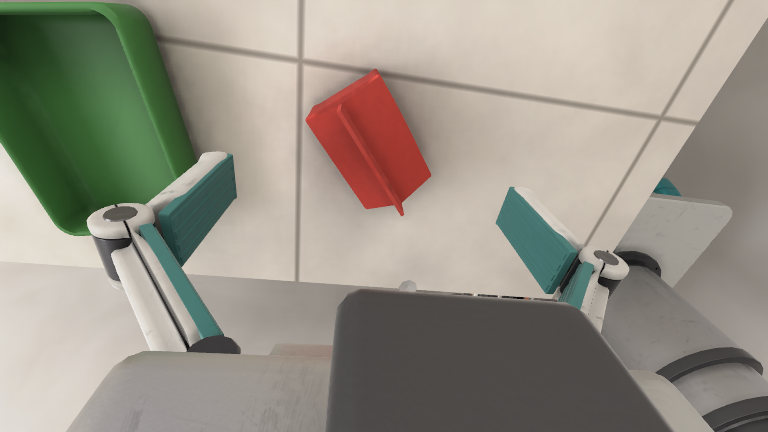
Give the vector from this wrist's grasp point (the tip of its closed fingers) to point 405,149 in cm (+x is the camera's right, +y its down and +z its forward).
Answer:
(1.7, -2.6, 1.6)

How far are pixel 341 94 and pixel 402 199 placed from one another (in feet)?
0.231

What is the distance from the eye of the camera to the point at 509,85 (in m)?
0.207

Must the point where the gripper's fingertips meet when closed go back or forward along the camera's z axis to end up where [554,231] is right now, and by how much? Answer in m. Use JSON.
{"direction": "back", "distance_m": 0.034}

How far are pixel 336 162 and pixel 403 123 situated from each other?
4.6 centimetres

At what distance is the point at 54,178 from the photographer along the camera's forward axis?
8.05 inches

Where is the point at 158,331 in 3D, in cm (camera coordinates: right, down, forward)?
(-5.5, 2.8, 7.7)

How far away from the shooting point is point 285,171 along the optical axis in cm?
22.9

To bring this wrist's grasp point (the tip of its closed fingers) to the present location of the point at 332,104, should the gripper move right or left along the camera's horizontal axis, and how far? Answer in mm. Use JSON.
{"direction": "left", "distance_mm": 24}

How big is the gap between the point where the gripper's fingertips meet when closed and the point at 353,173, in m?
0.028

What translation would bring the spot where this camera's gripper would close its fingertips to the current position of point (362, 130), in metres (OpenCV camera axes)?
(-0.007, -0.032, -0.001)

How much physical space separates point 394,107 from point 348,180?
52mm

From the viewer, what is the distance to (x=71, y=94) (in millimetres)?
190

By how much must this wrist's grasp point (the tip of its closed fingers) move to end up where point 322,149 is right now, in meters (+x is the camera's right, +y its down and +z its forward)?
(-0.038, -0.033, 0.050)

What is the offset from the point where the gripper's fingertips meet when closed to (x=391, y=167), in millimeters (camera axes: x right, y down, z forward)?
(9, -15, 14)

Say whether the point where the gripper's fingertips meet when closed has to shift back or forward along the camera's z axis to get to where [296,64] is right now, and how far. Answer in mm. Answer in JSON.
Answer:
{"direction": "forward", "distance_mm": 21}

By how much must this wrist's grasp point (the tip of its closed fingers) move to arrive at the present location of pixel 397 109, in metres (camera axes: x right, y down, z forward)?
(0.012, -0.047, 0.008)

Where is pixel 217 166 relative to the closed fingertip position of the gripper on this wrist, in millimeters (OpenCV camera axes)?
(-70, -8, -30)

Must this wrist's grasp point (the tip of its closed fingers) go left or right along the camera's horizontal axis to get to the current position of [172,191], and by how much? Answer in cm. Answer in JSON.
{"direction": "left", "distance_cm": 7.4}

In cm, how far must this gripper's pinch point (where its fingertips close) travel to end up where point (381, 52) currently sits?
8.8
